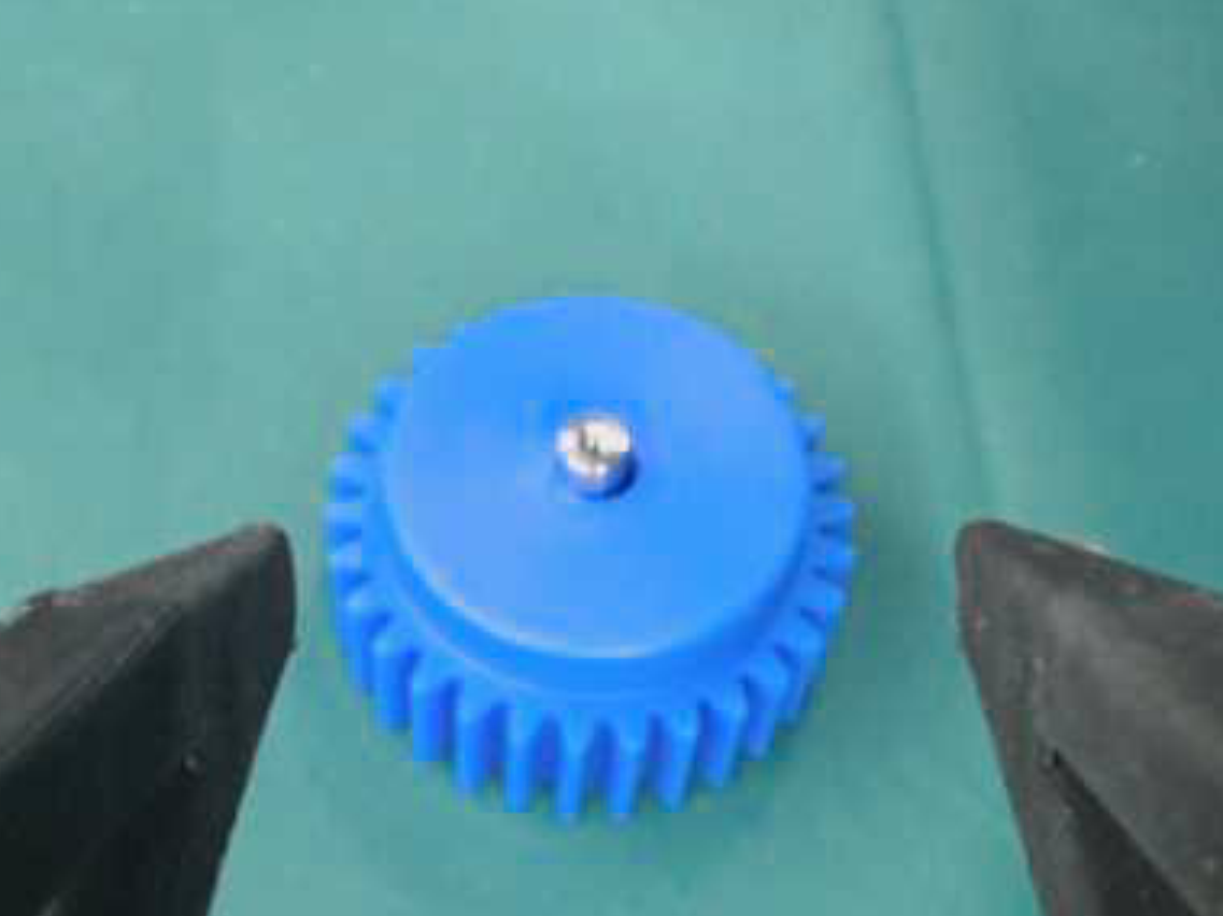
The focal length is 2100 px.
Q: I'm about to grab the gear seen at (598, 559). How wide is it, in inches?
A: 3.5 inches.
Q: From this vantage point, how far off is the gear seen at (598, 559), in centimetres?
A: 34.4 centimetres.
